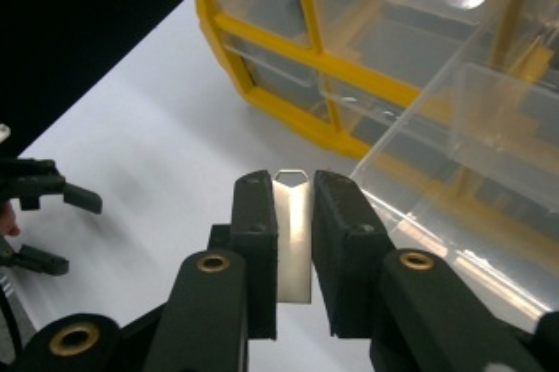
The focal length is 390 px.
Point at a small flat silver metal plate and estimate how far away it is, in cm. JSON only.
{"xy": [294, 240], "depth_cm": 9.7}
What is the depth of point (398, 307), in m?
0.067
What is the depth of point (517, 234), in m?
0.292
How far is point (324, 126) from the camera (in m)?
0.373
